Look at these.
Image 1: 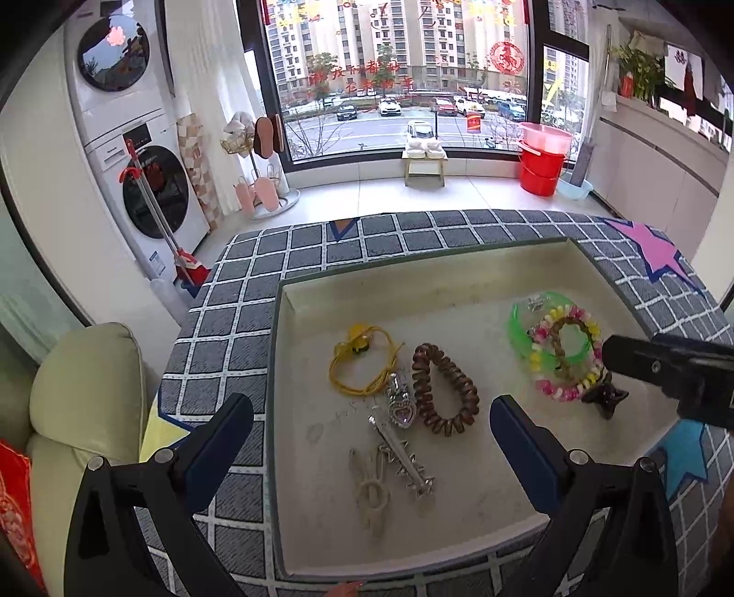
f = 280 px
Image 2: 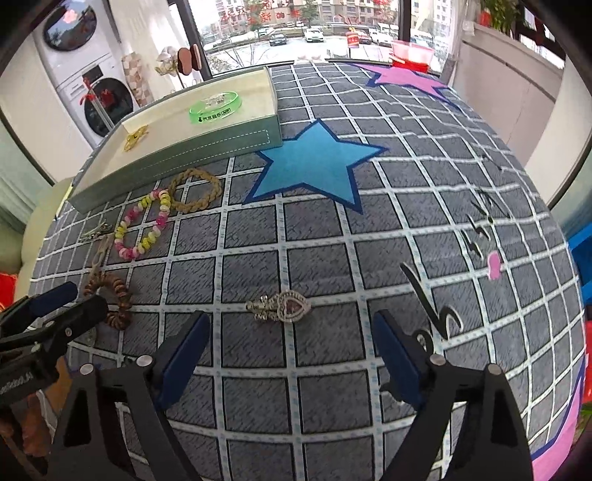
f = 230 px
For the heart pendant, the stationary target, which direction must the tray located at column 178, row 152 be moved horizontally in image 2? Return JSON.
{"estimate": "right"}

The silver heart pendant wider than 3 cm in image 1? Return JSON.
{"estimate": false}

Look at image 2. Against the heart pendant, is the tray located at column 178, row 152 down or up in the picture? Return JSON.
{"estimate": "up"}

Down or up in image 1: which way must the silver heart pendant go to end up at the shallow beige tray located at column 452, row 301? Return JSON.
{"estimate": "up"}

